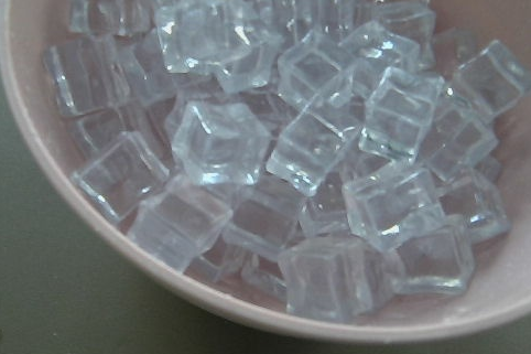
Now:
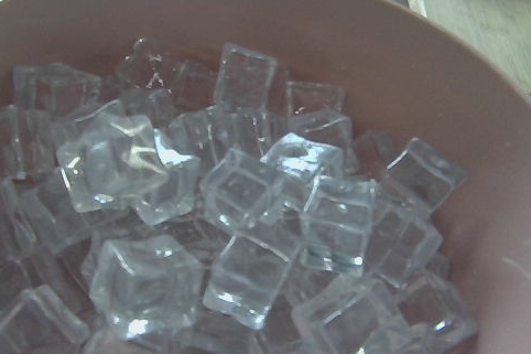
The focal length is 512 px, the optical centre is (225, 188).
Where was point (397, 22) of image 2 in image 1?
out of view
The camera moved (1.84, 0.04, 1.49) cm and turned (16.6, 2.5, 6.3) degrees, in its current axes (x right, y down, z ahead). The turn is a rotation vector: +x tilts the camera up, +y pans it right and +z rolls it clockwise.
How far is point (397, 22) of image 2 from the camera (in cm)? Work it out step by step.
Same point in image 1: out of view, so can't triangulate
Depth: about 22.6 cm
